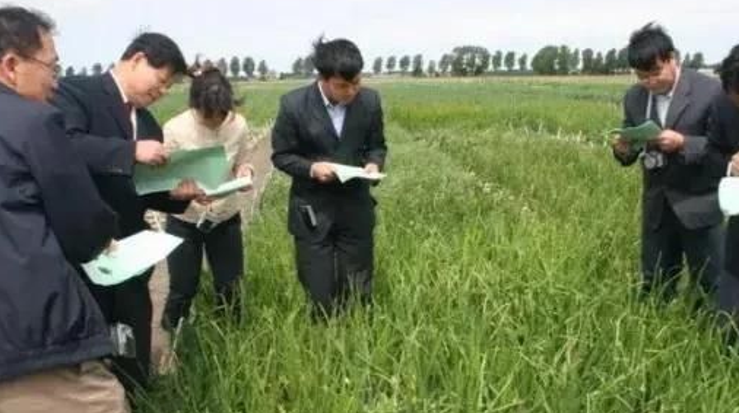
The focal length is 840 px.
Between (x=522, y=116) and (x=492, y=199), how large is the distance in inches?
487

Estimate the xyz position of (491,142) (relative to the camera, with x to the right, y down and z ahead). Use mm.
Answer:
(1956, -1031, 13341)

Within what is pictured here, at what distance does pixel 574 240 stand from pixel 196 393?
235 centimetres

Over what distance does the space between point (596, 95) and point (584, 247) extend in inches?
1252

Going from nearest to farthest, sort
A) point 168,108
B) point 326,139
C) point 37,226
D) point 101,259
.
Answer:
point 37,226 → point 101,259 → point 326,139 → point 168,108

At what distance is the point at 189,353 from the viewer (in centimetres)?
339

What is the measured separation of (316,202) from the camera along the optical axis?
3999 millimetres

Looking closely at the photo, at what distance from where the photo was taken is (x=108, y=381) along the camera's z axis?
86.6 inches

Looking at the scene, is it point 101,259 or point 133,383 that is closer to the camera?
point 101,259

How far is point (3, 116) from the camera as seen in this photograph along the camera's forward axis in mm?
1938

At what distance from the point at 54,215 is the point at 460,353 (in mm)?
1444

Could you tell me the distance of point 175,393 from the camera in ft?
9.95

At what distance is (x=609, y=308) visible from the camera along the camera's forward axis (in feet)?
11.1

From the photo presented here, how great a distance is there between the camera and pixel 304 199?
4030 millimetres

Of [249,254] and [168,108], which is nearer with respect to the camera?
[249,254]

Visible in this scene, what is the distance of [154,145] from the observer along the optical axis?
284 centimetres

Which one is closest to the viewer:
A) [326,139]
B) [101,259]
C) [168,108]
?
[101,259]

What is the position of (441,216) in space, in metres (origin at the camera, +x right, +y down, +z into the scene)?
(0.53, 0.08, 6.17)

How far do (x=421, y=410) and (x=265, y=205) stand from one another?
5.68 metres

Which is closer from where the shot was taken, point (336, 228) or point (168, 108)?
point (336, 228)

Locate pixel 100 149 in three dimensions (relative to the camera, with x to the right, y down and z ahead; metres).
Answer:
(-0.88, -0.19, 2.76)

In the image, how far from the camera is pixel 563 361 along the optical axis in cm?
293

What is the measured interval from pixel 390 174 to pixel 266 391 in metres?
6.90
